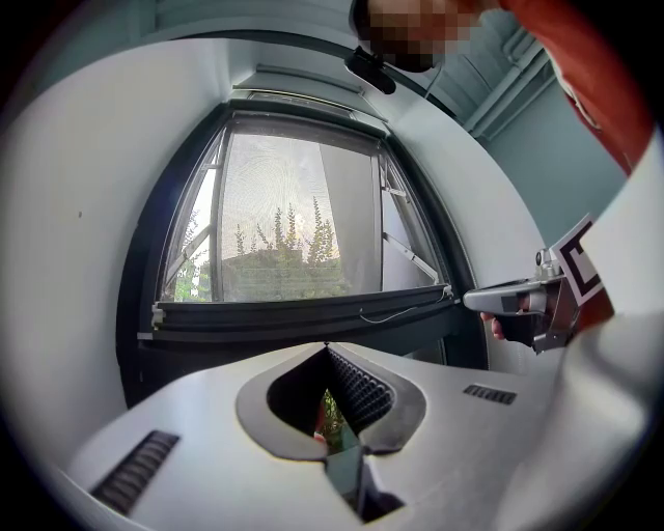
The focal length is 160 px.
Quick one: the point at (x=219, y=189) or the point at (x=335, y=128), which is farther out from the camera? point at (x=335, y=128)
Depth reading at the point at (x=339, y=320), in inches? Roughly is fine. 10
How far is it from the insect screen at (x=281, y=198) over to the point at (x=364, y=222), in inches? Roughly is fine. 14
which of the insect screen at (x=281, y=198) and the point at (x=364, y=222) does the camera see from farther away point at (x=364, y=222)
